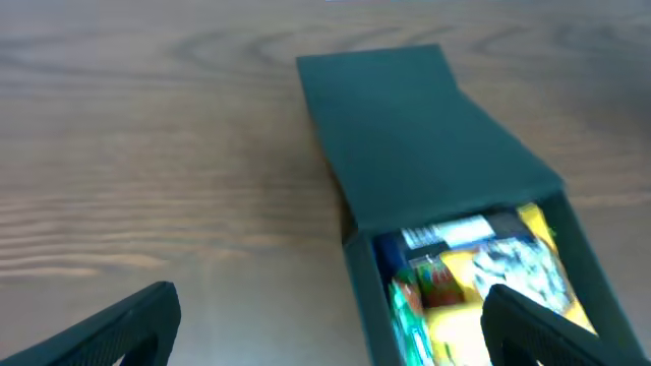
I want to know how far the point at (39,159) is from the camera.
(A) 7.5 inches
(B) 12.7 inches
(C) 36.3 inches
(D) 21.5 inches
(B) 12.7 inches
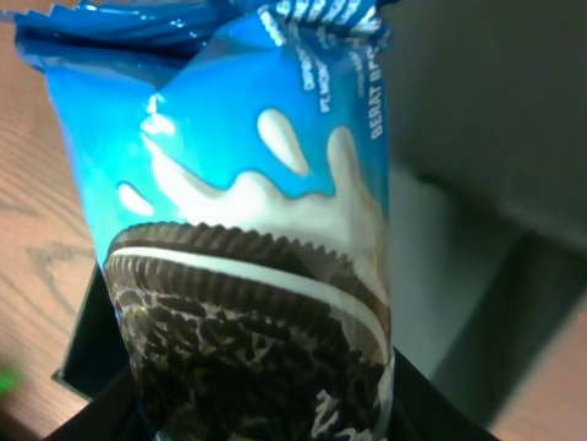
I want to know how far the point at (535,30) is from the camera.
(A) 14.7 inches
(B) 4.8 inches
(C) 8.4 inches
(C) 8.4 inches
